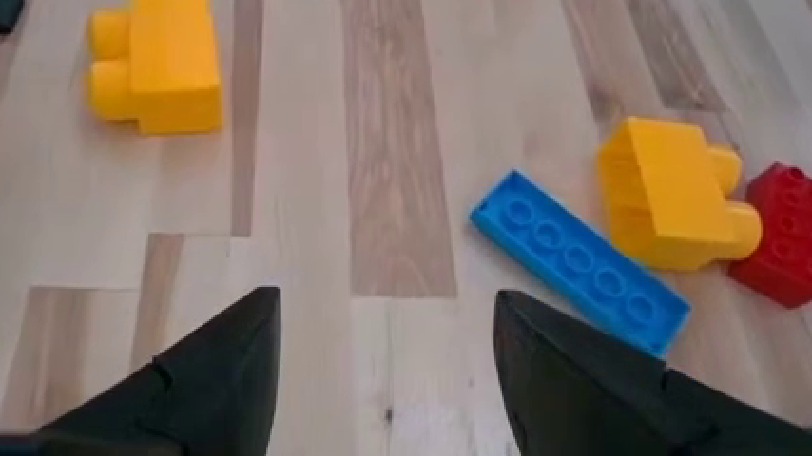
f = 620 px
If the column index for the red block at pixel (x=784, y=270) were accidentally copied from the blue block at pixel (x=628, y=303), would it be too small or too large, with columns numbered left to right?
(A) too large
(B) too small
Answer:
B
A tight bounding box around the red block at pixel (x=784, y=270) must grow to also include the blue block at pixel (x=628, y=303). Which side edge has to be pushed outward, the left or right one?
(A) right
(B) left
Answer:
B
